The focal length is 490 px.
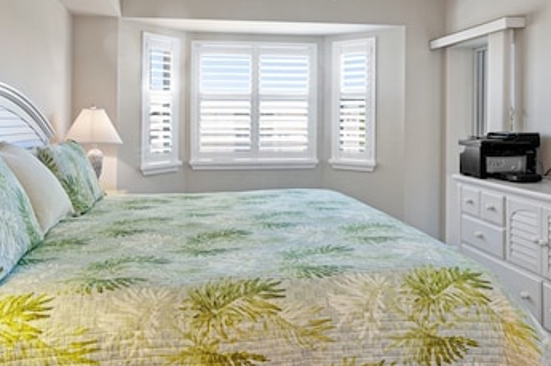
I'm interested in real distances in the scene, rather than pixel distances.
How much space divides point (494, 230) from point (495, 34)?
161 cm

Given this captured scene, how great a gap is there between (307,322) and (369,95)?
3.72 metres

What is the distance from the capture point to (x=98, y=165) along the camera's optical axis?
12.5ft

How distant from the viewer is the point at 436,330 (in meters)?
1.58

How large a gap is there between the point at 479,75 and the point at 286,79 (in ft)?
6.10

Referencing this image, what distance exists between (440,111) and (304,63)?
4.71ft

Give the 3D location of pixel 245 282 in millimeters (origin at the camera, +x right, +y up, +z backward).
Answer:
(-99, -308, -1569)

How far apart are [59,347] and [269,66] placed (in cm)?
404

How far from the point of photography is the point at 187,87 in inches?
191

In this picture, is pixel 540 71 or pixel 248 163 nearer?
pixel 540 71

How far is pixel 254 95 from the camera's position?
4.97 meters

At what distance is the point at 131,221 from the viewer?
238 cm

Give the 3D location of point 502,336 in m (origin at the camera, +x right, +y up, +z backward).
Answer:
(0.71, -0.47, -1.62)

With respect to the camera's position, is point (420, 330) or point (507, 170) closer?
point (420, 330)

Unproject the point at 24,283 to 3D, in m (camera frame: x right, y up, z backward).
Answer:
(-0.76, -0.30, -1.47)

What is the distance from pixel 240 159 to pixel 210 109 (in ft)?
1.96

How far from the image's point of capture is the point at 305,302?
1533 mm

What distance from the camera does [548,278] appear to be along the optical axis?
2.80 m

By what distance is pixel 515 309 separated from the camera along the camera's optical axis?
1.65 m

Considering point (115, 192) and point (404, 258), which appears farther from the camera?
point (115, 192)

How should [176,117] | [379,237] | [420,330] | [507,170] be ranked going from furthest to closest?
[176,117] → [507,170] → [379,237] → [420,330]

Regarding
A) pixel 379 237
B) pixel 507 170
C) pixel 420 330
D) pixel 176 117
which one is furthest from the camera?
pixel 176 117

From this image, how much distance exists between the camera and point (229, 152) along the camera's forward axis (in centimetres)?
497
